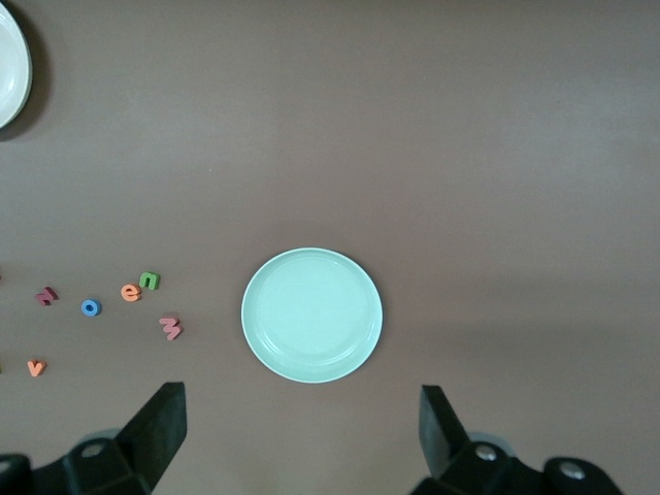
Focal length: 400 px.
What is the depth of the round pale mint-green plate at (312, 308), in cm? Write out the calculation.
True size ≈ 19.9 cm
Opposite edges: (241, 315), (382, 315)
Size in the image = 382 − 241 = 141 px
Depth = focal length × true size / size in the image = 400 × 19.9 / 141 = 56.5 cm
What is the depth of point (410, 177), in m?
0.55
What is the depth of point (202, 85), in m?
0.54
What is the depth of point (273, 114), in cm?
54.4
